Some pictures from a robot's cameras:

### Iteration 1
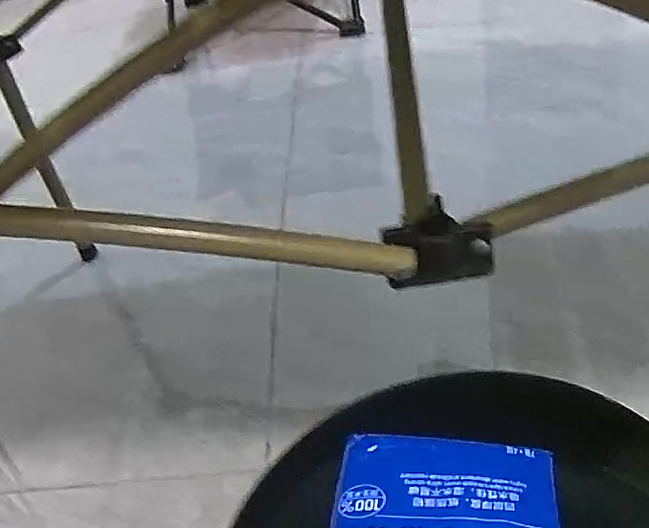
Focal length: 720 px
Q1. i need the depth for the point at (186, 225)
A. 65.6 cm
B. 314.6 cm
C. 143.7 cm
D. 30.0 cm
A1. D

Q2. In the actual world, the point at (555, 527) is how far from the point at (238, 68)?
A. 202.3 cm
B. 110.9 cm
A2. B

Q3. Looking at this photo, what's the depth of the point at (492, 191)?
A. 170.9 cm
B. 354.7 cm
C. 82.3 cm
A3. C


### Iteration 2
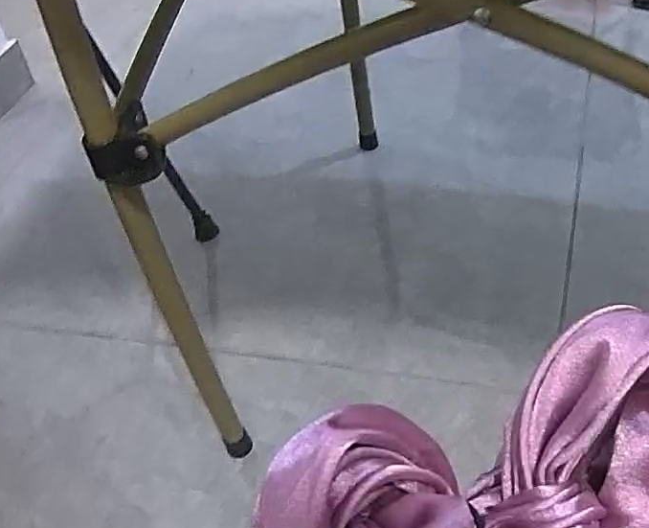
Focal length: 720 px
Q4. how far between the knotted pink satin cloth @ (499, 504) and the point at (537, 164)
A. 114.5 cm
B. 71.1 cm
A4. B

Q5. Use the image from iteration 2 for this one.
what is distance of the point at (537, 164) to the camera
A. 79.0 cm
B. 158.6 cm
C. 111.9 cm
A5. A

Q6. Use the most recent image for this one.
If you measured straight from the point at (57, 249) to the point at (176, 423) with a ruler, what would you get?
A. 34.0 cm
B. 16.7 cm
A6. A

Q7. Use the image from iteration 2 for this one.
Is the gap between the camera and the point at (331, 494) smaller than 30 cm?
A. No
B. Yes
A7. B

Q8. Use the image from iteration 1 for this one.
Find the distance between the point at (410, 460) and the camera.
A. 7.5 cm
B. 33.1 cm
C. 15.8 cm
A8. C

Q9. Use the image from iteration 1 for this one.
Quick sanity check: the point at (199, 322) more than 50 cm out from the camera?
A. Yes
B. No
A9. A

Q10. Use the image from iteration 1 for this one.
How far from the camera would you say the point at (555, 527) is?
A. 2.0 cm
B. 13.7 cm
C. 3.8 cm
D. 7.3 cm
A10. B

